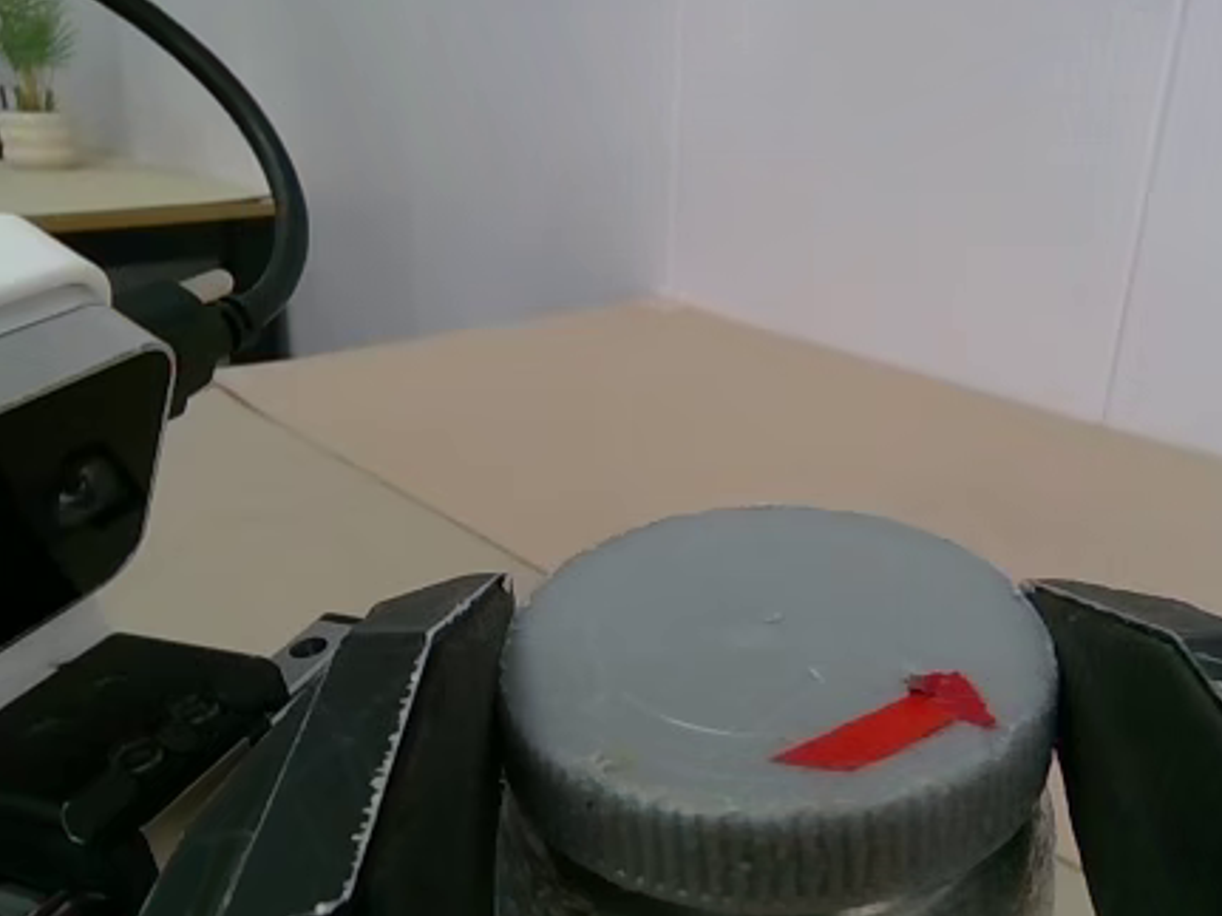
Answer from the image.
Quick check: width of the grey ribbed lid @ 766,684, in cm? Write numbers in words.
four centimetres
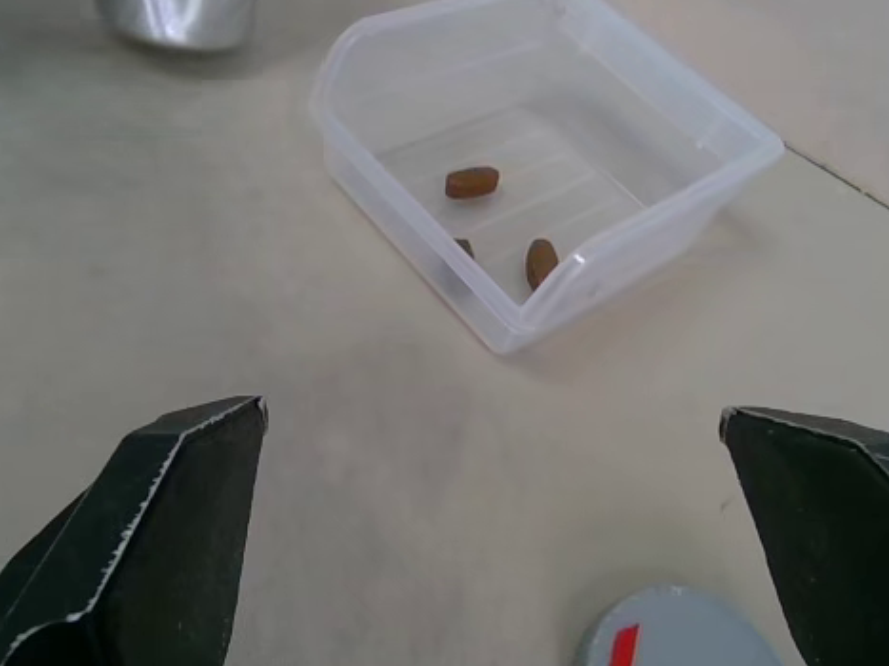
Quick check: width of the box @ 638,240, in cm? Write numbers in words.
eleven centimetres
